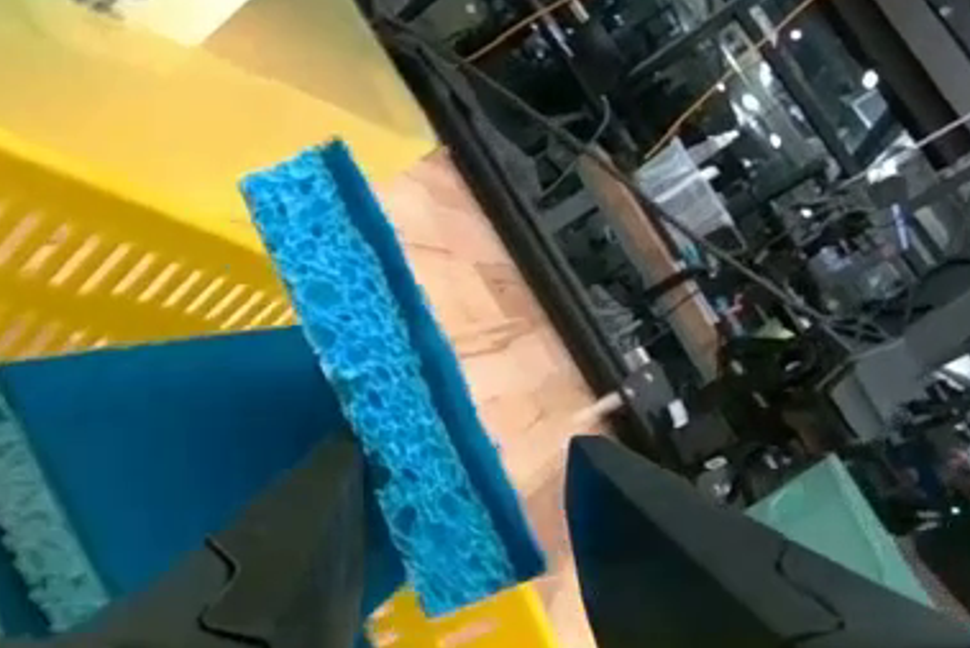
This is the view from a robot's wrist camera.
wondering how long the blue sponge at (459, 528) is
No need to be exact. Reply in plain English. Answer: I'd guess 6cm.
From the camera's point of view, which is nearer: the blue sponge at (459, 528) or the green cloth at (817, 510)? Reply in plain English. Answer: Looks like the blue sponge.
